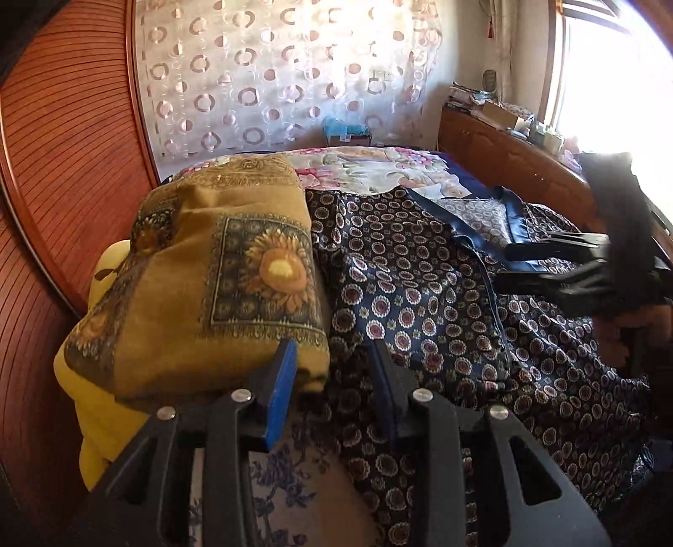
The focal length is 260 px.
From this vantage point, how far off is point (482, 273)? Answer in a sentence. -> The camera is 23.1 cm from point (482, 273).
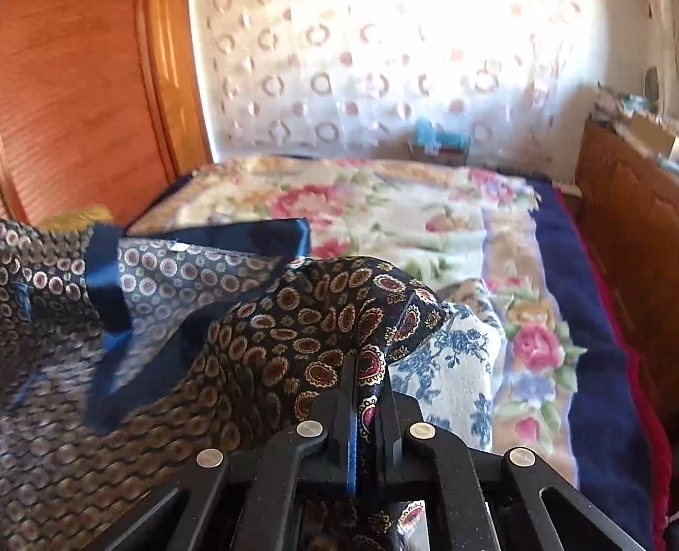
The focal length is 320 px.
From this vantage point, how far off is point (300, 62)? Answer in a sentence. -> The camera is 158.8 cm from point (300, 62).
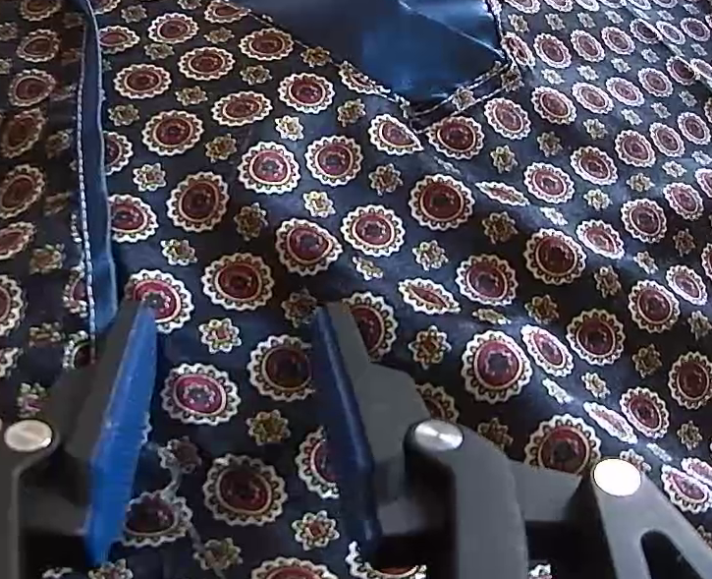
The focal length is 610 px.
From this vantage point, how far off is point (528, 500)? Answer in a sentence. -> The camera is 7.8 cm from point (528, 500).
